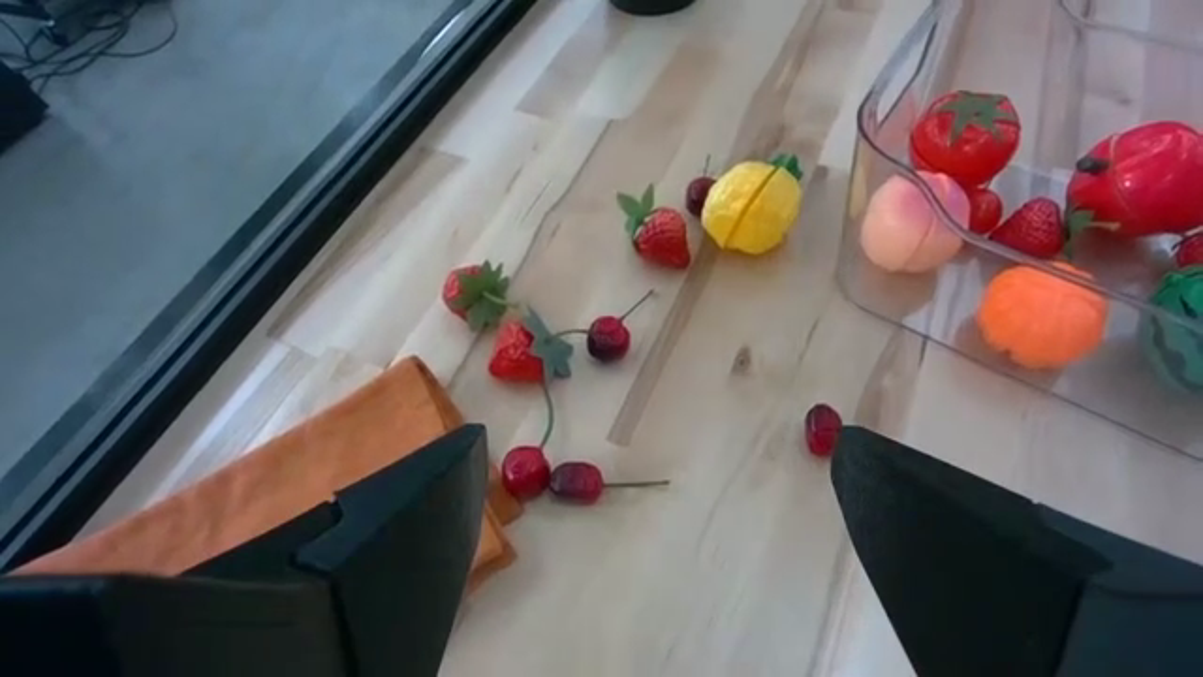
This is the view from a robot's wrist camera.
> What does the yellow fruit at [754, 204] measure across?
roughly 5.3 cm
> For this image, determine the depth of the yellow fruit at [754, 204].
About 32.7 cm from the camera.
